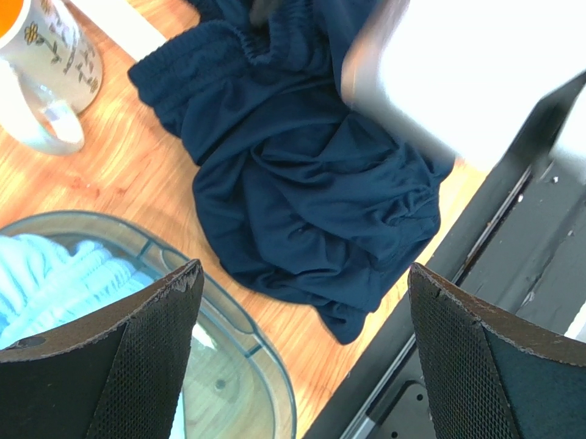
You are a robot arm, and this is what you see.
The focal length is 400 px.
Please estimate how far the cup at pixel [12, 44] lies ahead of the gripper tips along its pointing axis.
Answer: About 13.8 cm along the axis.
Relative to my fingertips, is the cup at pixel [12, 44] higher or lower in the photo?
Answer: The cup at pixel [12, 44] is higher in the photo.
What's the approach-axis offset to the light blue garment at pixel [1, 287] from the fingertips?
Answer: 3.6 cm forward.
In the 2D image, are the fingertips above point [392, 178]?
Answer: No.
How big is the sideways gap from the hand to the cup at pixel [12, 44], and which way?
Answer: It's 16.8 cm left.
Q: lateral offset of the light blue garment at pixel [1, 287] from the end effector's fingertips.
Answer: Roughly 17.9 cm left.
